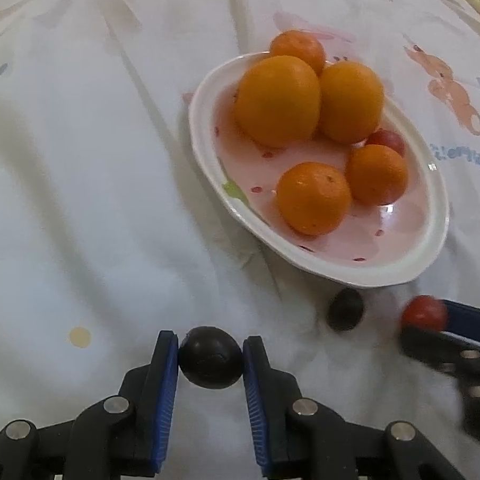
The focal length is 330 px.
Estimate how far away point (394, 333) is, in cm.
17.9
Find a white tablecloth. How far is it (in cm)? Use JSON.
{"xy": [59, 176], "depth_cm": 15.1}
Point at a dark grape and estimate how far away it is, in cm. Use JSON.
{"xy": [211, 357], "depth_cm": 11.3}
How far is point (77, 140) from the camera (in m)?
0.16
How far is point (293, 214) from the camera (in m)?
0.17
